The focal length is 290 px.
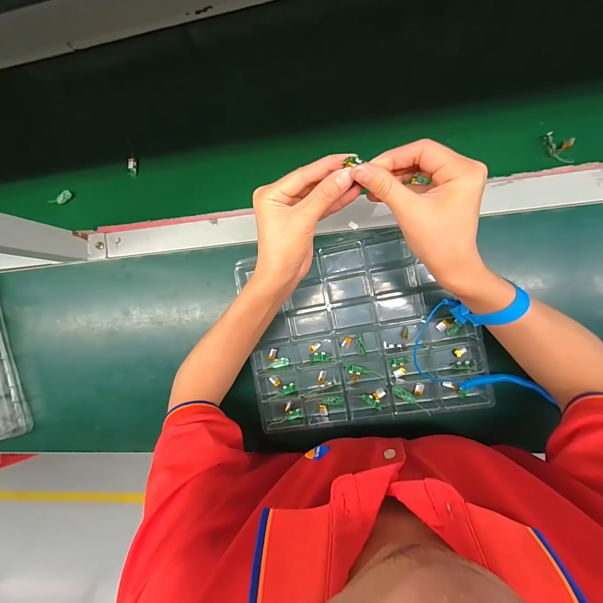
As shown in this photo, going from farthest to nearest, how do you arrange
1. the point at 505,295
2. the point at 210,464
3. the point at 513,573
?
the point at 210,464, the point at 505,295, the point at 513,573

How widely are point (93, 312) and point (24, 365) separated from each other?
0.534ft

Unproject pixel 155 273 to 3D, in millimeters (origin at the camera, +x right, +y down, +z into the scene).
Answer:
(-221, -42, 443)

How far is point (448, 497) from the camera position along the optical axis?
0.210 m

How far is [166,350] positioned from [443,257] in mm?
396

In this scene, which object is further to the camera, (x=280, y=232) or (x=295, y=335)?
(x=295, y=335)

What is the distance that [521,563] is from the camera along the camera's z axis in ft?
0.570

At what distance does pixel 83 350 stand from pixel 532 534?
0.569 metres

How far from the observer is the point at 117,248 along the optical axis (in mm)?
455

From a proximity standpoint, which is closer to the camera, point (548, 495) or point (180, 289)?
point (548, 495)

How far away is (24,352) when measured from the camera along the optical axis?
1.601 ft

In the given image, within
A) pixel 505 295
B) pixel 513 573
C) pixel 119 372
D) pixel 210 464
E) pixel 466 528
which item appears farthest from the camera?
pixel 119 372

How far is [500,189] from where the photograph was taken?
0.366 metres

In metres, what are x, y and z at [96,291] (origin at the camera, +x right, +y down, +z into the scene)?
(-0.317, -0.016, 0.453)

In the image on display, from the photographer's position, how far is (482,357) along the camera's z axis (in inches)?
13.90

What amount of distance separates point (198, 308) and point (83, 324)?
19.4cm

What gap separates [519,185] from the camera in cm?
36.1

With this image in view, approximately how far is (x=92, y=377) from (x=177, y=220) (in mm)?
285

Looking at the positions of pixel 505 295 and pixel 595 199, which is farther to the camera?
pixel 595 199

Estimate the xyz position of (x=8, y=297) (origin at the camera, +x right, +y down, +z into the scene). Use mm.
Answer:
(-485, -6, 486)

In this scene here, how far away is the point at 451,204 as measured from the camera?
0.711 ft

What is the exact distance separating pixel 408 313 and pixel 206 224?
12.28 inches

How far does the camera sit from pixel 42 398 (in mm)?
477
